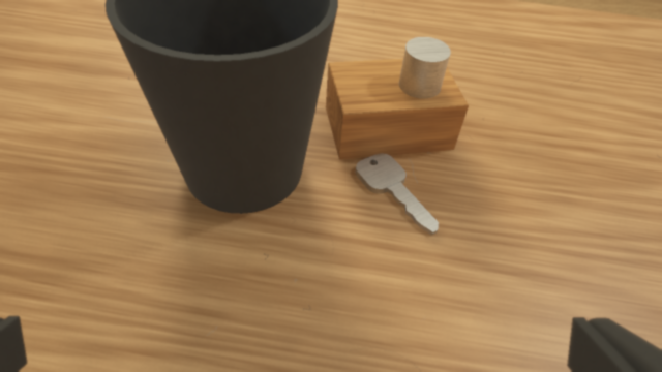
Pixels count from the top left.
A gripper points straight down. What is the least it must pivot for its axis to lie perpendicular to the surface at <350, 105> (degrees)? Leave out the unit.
0
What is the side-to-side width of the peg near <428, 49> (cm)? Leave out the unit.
2
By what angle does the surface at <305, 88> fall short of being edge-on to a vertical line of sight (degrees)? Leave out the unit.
8
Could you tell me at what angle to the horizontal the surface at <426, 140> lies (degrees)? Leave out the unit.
90
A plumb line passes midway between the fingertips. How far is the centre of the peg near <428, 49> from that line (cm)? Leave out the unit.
17
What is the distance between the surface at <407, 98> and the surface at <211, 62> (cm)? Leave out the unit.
11
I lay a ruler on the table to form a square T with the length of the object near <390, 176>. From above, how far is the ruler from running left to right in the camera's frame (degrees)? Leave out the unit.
35
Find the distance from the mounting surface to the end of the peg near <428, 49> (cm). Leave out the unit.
2
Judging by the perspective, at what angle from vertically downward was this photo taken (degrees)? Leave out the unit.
42
